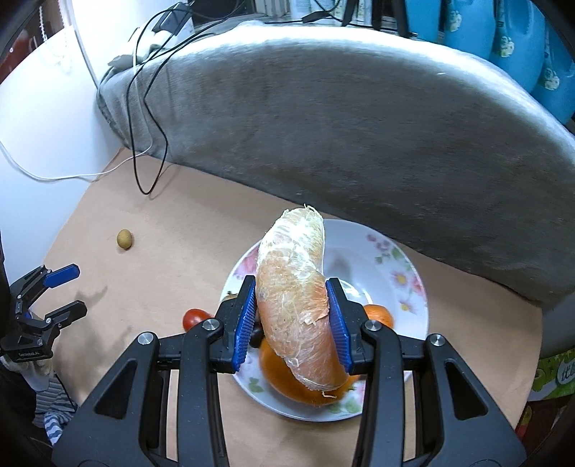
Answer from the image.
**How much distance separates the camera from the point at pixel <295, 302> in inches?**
3.9 inches.

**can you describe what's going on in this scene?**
a gripper with blue fingertips is holding a pale, peeled-looking item over a plate on a tan table. there are some orange and red round items around it, and a big grey rounded surface runs behind the table. another black gripper with blue tips pokes in from the left.

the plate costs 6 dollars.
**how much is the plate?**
the plate is 6 dollars.

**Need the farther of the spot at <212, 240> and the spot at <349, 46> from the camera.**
The spot at <212, 240>.

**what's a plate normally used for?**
it's normally used for holding or serving food.

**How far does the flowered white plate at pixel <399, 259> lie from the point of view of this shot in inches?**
7.0 inches.

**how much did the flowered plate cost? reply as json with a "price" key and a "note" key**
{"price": null, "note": "can't tell the price from the photo"}

